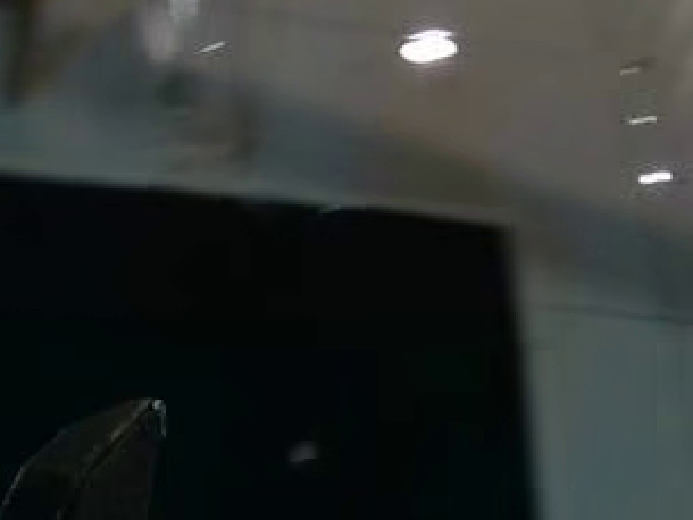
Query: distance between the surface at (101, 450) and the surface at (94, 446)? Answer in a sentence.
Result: The Euclidean distance from the surface at (101, 450) to the surface at (94, 446) measures 0.1 centimeters.
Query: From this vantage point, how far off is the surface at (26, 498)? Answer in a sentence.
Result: In camera coordinates, the surface at (26, 498) has a depth of 8.4 centimeters.
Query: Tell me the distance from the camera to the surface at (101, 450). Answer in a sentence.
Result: The distance between the lens and the surface at (101, 450) is 9.2 centimeters.
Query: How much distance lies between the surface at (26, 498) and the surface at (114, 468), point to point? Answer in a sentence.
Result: The distance from the surface at (26, 498) to the surface at (114, 468) is 1.0 centimeters.
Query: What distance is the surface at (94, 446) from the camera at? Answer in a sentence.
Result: The photo places the surface at (94, 446) at a depth of 9.2 centimeters.
